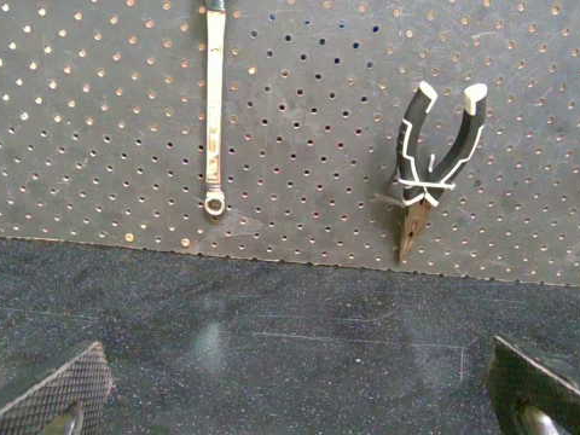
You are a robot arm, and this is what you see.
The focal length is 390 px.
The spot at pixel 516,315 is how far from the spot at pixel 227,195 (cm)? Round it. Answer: 28 centimetres
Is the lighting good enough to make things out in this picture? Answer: Yes, the scene is lit well enough to make things out, though the image looks a little grainy.
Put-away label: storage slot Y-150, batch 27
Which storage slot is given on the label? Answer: The label gives storage slot Y-150.
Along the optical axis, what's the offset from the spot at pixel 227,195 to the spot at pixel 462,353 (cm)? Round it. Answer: -5 centimetres
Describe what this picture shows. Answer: A wrench and a pair of pliers with black and white handles hang on a grey perforated board above a dark speckled surface, with gripper fingers at the lower corners.
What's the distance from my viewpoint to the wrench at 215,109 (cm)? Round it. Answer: 31 centimetres
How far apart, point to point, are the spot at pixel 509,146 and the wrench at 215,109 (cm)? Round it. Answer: 25 centimetres
